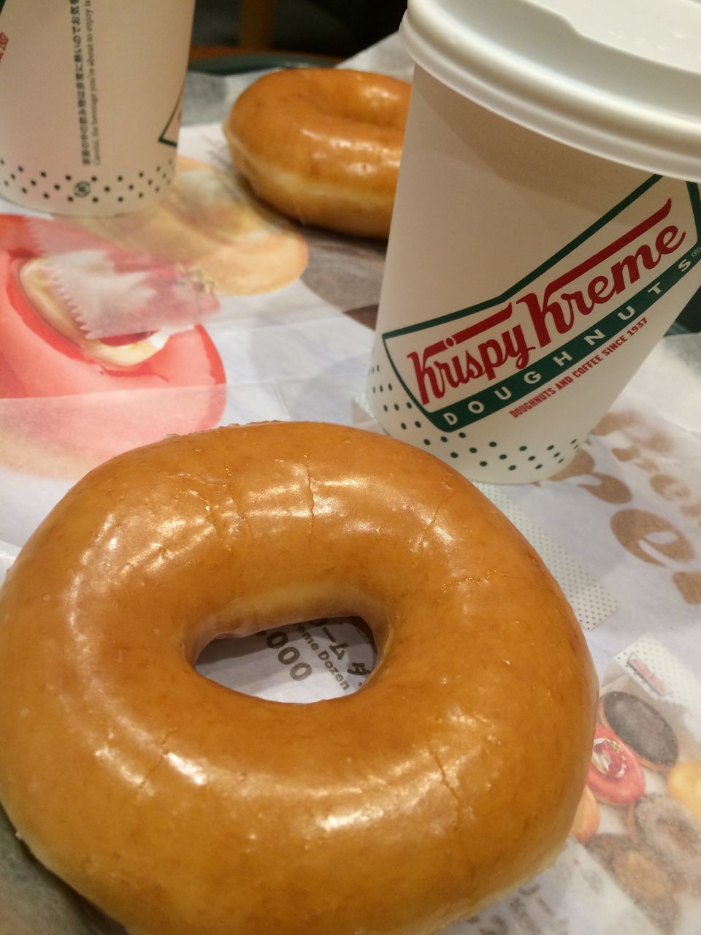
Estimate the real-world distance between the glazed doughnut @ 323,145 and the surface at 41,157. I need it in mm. Estimated: 101 mm.
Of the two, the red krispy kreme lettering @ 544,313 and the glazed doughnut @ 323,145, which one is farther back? The more distant is the glazed doughnut.
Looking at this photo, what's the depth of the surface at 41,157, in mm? 388 mm or so.
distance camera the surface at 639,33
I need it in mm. Maybe 247 mm.
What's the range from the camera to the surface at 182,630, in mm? It's roughly 256 mm from the lens.
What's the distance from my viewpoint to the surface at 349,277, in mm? Roughly 424 mm from the viewpoint.
